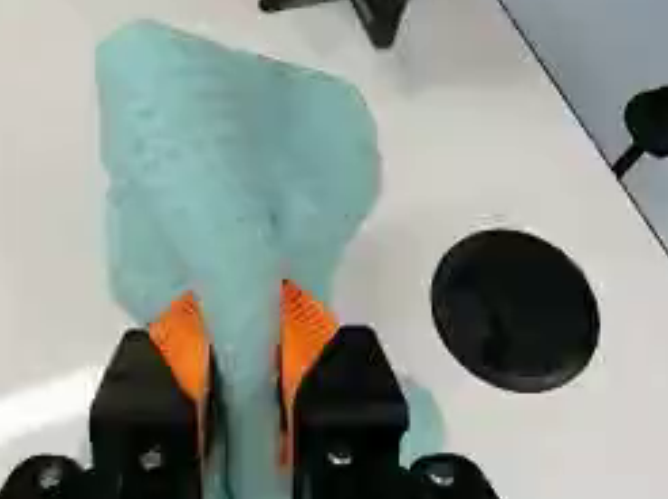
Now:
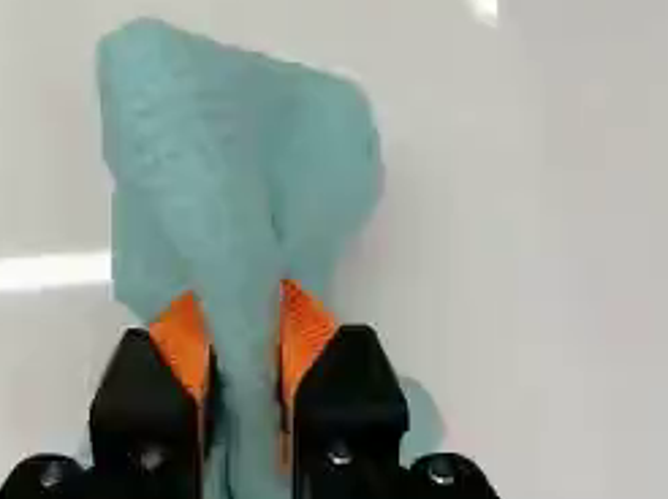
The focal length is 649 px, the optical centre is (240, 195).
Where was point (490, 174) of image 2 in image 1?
[82, 248]
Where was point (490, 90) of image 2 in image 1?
[80, 179]
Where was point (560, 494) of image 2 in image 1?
out of view
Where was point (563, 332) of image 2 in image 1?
hidden
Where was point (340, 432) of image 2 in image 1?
on the gripper
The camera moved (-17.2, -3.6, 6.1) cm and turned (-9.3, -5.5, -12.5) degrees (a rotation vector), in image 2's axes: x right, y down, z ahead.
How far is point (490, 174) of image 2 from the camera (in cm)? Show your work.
In image 1: (82, 248)
Lens distortion: small
Corrected for the turn = (82, 248) rotated by (9.3, 5.5, 12.5) degrees = (150, 115)
Disparity in x = 150 - 490 = -340 px
Pixels from centre = 150 - 240 = -90 px
Depth = (focal length × move right - pixels from centre × move ahead) / disparity = (649 × (-17.2) - (-90) × 6.1) / (-340) = (-11162.8 - (-549)) / (-340) = -10613.8 / (-340) = 31.2 cm
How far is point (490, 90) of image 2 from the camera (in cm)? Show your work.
In image 1: (80, 179)
Lens distortion: small
Corrected for the turn = (80, 179) rotated by (9.3, 5.5, 12.5) degrees = (160, 46)
Disparity in x = 160 - 490 = -330 px
Pixels from centre = 160 - 240 = -80 px
Depth = (focal length × move right - pixels from centre × move ahead) / disparity = (649 × (-17.2) - (-80) × 6.1) / (-330) = (-11162.8 - (-488)) / (-330) = -10674.8 / (-330) = 32.3 cm
